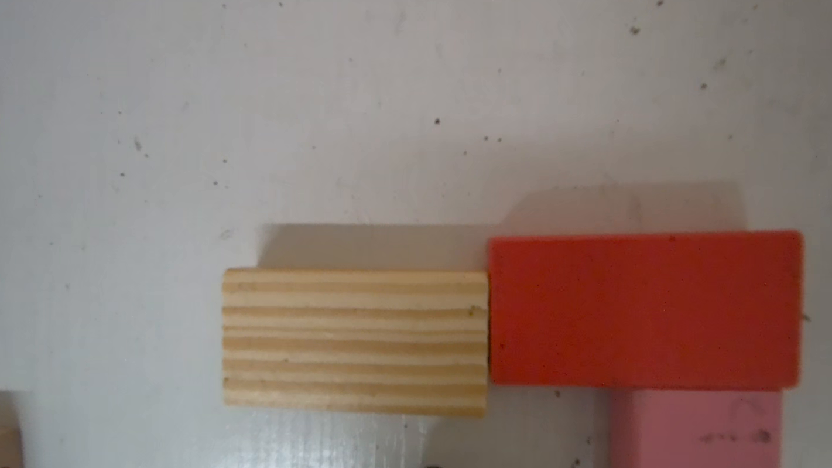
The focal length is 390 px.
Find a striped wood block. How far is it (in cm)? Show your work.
Location: (356, 343)
Opposite edges: (222, 340), (487, 344)
Size in the image = sqrt((487 - 222)**2 + (344 - 340)**2) = 265 px
Real size ~ 6.2 cm
Depth = focal length * real size / size in the image = 390 * 6.2 / 265 = 9.1 cm
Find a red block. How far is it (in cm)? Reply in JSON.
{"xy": [643, 308], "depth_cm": 8.6}
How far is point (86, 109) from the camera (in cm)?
10.9
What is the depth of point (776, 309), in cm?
8.3
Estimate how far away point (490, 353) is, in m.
0.090
